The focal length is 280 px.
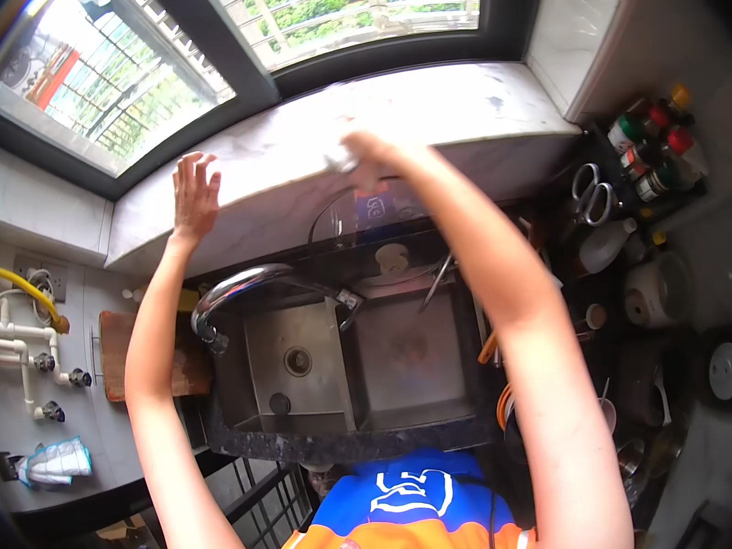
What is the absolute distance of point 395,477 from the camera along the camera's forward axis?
34.0cm

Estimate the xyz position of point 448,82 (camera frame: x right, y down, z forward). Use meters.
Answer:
(0.131, -0.309, 0.361)

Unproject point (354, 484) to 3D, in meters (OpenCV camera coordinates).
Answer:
(-0.020, 0.313, 0.336)

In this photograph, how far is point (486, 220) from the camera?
242 mm

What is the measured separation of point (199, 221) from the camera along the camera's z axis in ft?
1.178

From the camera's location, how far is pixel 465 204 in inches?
10.02

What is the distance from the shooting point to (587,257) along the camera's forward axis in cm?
44.4

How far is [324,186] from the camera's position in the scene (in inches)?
17.56

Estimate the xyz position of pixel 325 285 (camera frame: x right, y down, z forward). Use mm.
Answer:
(-97, 26, 667)

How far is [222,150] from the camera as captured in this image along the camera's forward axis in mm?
423

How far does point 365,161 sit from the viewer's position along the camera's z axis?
0.348 metres

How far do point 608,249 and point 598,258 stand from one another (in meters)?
0.030

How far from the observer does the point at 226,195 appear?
0.397 metres
